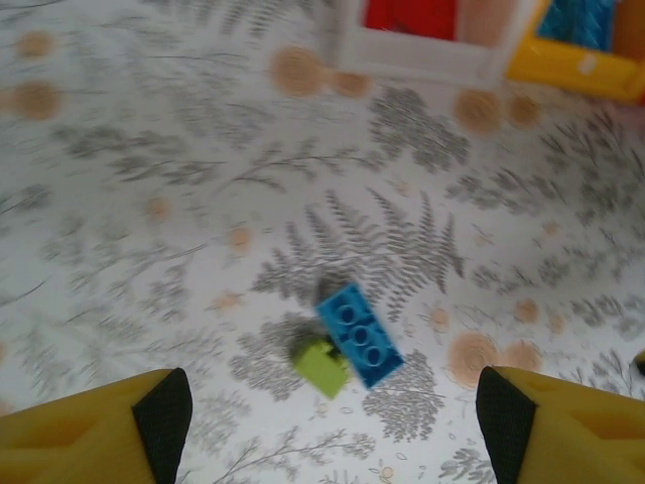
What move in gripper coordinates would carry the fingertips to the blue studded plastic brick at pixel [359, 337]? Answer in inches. 0.8 inches right / 3.8 inches down / 5.3 inches forward
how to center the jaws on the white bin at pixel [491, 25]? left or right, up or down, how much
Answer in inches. 4.5 inches right / 3.5 inches up
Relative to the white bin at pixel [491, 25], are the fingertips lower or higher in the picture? lower
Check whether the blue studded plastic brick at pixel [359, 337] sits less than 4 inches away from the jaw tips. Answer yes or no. no
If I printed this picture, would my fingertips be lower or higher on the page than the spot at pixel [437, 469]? higher
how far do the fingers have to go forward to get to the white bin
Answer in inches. roughly 9.6 inches
